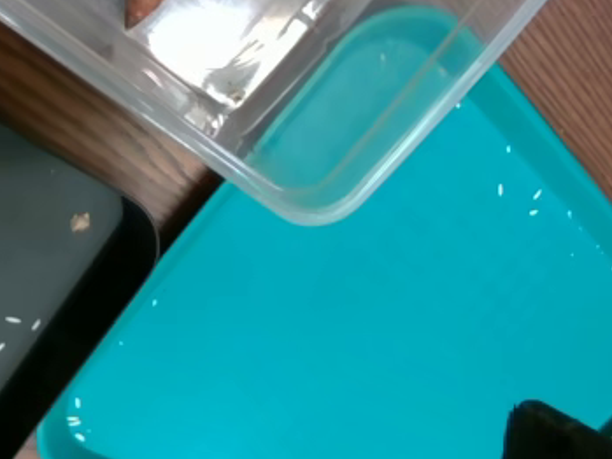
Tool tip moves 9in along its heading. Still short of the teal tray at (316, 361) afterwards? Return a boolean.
False
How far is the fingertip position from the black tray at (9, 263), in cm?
18.9cm.
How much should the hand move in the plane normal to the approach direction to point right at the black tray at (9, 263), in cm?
Left 10.1cm; down 5.7cm.
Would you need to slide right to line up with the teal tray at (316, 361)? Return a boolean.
True
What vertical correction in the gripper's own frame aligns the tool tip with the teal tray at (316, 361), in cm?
Down 14.7cm.
